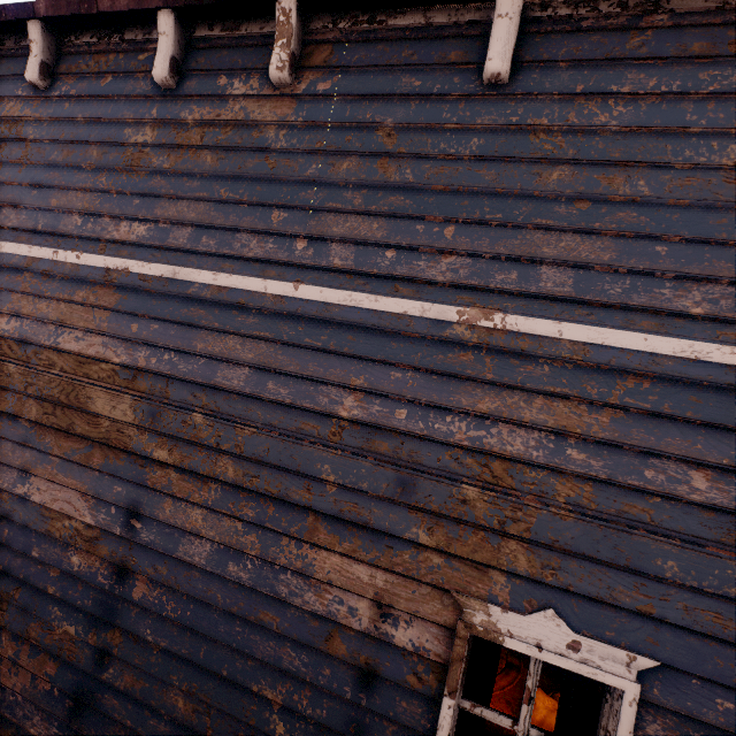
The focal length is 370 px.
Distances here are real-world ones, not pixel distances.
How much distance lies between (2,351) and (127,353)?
1.42 metres

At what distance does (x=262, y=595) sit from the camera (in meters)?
2.54

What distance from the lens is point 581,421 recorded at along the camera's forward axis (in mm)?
2133

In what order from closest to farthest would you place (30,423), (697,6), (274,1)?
(697,6)
(274,1)
(30,423)

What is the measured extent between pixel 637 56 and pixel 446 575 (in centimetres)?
333

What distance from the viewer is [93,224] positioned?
126 inches

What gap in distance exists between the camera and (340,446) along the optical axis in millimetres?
2490

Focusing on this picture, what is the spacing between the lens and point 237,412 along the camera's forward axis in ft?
8.89

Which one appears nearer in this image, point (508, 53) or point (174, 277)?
point (508, 53)

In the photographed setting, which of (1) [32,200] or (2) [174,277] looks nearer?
(2) [174,277]

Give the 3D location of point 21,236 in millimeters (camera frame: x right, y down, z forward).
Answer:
(-3209, -1219, 3406)

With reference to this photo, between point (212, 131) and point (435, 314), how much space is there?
2366mm

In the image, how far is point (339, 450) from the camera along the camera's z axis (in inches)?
97.7

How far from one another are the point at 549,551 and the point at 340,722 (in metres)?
1.71

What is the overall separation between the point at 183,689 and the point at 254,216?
3469 mm

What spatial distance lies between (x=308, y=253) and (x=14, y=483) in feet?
10.6

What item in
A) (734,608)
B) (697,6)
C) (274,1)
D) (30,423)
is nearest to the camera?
(734,608)

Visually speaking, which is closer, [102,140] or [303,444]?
[303,444]

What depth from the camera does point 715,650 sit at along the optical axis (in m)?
1.90

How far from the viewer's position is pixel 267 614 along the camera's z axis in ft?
8.25

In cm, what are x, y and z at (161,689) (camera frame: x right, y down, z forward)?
(-150, 234, 268)

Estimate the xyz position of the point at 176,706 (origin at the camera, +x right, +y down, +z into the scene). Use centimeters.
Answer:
(-137, 242, 263)

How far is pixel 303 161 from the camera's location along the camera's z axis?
2730 millimetres
